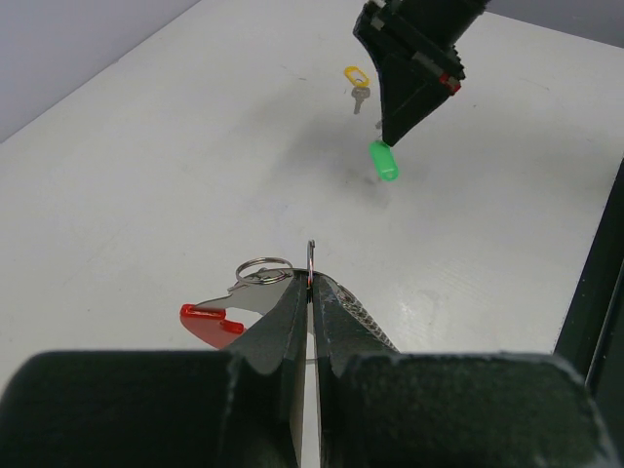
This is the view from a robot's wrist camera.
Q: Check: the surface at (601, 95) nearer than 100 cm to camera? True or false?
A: true
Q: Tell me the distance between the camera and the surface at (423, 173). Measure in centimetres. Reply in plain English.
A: Approximately 45.1 cm.
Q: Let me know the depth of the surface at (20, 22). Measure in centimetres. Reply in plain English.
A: 47.8 cm from the camera.
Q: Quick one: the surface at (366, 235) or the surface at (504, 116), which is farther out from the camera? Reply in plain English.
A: The surface at (504, 116), I'd say.
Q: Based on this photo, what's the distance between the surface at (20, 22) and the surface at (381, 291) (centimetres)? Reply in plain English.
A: That's roughly 55.2 cm.
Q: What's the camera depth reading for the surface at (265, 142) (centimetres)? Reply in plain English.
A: 49.1 cm.
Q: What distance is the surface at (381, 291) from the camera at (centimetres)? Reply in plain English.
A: It's roughly 37.9 cm from the lens.
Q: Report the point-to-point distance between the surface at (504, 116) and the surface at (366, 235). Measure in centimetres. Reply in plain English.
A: About 25.7 cm, straight-line.
